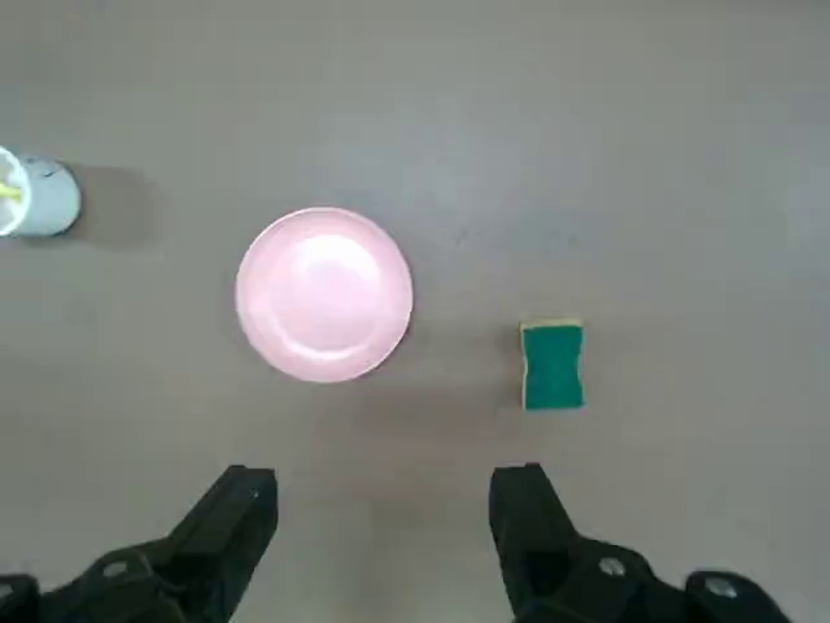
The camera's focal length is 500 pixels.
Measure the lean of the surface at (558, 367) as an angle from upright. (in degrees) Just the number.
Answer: 88
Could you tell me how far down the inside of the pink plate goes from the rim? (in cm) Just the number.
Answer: 1.8
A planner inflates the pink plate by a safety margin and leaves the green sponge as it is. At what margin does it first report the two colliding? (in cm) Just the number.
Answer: 12.5
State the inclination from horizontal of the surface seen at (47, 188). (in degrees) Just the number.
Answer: 80
